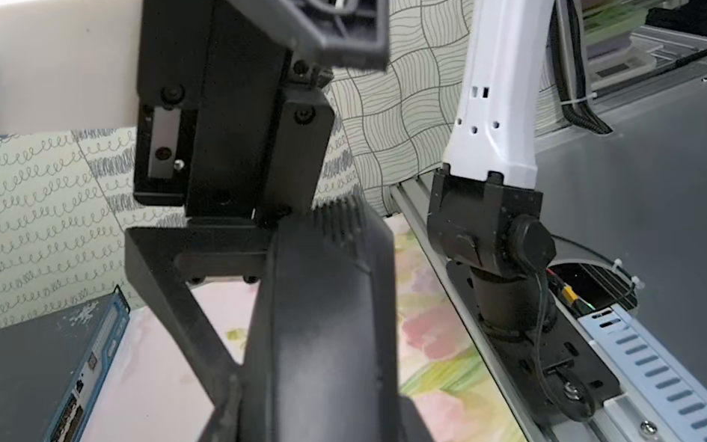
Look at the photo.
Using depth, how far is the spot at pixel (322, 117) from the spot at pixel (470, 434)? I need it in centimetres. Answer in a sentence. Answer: The spot at pixel (322, 117) and the spot at pixel (470, 434) are 33.5 centimetres apart.
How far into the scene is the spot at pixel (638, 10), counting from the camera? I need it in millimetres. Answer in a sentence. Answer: Relative to the camera, the spot at pixel (638, 10) sits at a depth of 807 millimetres.
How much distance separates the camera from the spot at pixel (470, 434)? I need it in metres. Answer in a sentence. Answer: From the lens, the spot at pixel (470, 434) is about 0.434 metres away.
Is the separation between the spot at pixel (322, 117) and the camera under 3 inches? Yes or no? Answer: No.
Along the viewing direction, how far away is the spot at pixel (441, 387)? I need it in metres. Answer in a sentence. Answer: The range from the camera to the spot at pixel (441, 387) is 0.477 metres.
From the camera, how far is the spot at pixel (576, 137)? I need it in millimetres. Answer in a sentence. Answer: From the lens, the spot at pixel (576, 137) is about 740 millimetres away.
